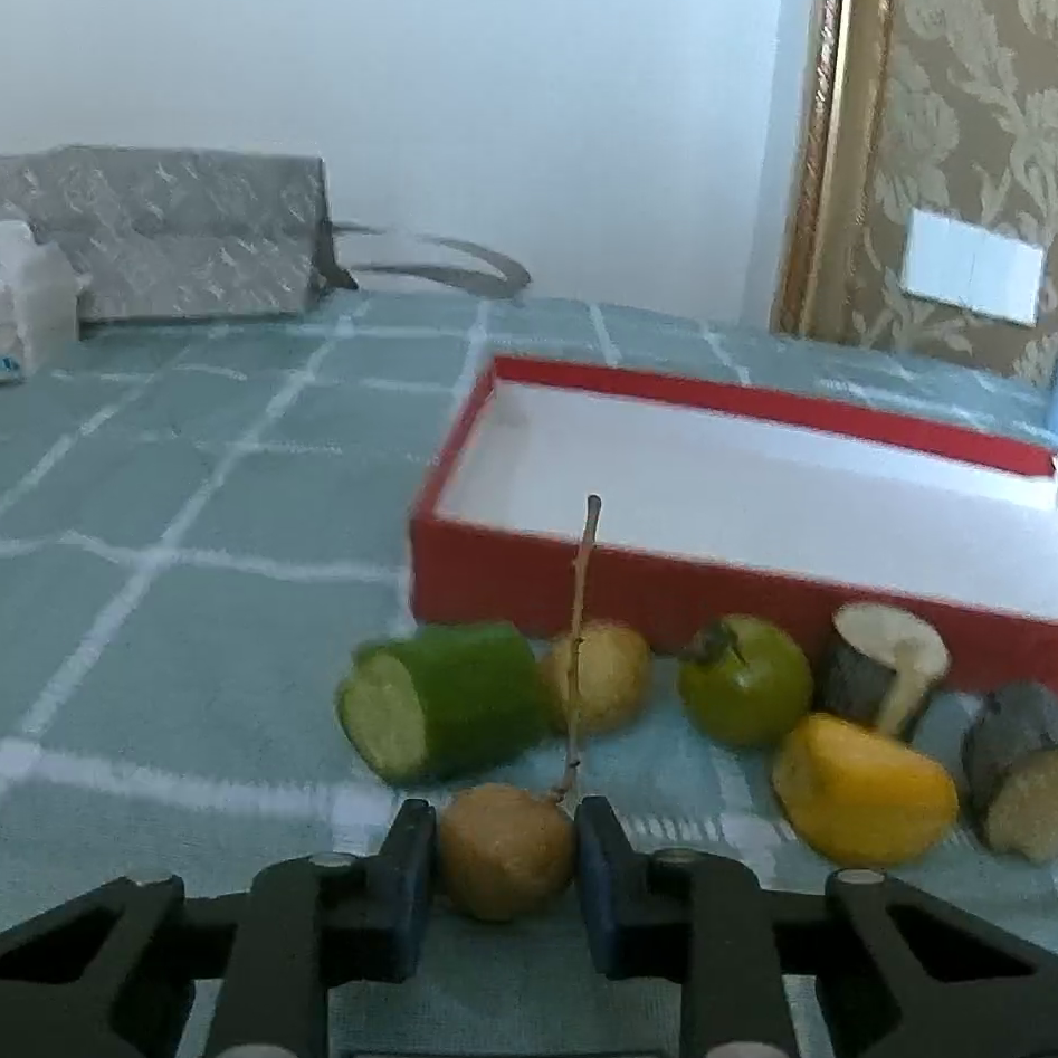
If the shallow red cardboard tray at pixel (788, 508) were dragged vertically to the bottom of the photo, would the bottom-left quarter contain it?
no
Which side, right or left, should the arm veer to deliberately nudge the grey bag at pixel (167, 231)?
left
Between saying the shallow red cardboard tray at pixel (788, 508) is on the photo's right and saying it is on the photo's left, which is accurate, the second or the first?
the first
